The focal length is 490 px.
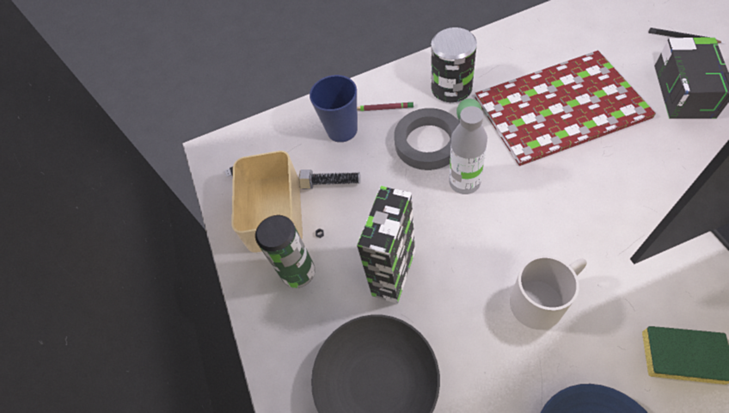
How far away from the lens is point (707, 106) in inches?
30.15

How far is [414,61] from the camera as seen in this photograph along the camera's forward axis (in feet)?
3.071

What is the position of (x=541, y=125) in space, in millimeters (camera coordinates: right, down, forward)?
(294, -135, 808)

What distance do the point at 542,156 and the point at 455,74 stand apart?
196 mm

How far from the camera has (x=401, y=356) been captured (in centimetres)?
64.9

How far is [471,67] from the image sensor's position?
0.811 metres

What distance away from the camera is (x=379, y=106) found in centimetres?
87.4

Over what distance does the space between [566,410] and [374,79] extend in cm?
63.4

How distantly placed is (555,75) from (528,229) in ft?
1.022

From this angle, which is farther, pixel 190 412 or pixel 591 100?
pixel 591 100

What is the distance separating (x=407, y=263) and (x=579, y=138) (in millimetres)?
361

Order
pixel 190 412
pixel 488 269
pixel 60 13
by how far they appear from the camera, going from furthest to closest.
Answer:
pixel 60 13 > pixel 488 269 > pixel 190 412

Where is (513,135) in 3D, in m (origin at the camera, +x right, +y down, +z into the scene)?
(0.247, -0.117, 0.804)

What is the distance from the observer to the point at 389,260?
0.565 m

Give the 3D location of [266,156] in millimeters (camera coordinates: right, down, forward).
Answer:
(-158, -81, 779)

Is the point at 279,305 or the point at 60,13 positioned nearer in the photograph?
the point at 279,305

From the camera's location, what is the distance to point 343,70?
1.886m

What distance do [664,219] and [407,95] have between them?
51.7 centimetres

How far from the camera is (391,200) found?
1.921 feet

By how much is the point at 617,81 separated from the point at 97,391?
2.874ft

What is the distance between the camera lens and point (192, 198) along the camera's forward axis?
165.8cm

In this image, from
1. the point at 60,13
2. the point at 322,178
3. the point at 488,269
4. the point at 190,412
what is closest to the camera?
the point at 190,412

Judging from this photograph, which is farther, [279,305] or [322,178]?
[322,178]
